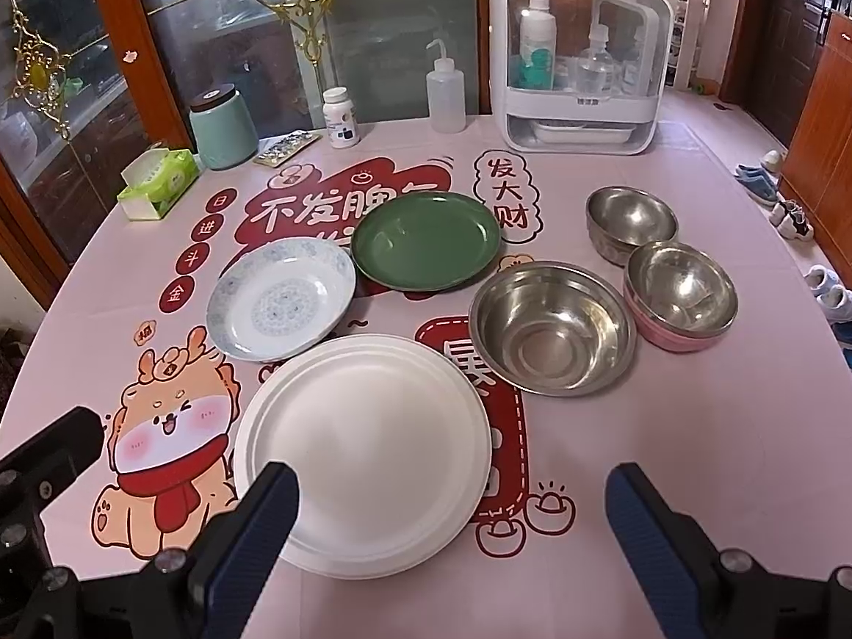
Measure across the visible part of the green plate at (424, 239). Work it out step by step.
True span ≈ 18.1 cm
Edge pixels: (350, 241), (502, 241)
Span in the image = 502 - 350 = 152 px
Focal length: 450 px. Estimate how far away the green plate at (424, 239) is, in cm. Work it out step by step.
Distance from the camera = focal length * true span / span in the image = 450 * 18.1 / 152 = 53.6 cm
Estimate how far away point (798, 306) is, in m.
0.455
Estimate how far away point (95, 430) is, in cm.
11.1
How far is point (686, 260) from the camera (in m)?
0.419
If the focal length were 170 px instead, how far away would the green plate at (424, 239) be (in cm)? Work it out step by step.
Distance from the camera = focal length * true span / span in the image = 170 * 18.1 / 152 = 20.2 cm
